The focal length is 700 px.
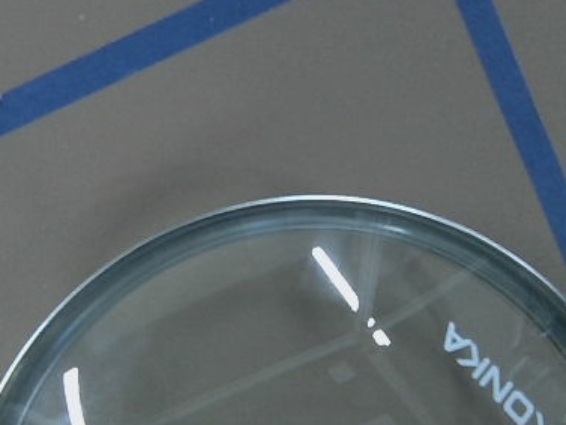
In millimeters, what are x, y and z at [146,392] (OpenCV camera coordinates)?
(-40, 53, 202)

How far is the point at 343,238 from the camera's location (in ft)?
0.668

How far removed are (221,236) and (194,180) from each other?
0.018 metres

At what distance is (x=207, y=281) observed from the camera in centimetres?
20.2

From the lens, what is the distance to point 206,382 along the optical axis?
20.3 cm

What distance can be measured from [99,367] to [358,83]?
0.366ft

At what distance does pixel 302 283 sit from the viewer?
204 mm

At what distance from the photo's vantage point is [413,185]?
20.7cm

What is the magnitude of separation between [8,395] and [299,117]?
11.4 cm

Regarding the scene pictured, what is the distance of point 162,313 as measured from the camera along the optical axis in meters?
0.202

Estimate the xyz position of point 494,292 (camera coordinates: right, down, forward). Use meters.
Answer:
(0.063, 0.024, 0.207)

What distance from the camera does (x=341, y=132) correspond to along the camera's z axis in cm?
20.4

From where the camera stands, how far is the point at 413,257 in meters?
0.205

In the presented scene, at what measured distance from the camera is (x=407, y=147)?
0.206 meters

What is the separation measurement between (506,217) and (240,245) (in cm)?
8.1

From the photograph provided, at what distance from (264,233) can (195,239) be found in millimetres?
20

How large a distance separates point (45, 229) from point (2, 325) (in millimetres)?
31

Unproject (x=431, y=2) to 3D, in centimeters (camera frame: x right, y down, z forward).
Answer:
(4.3, -6.0, 20.4)
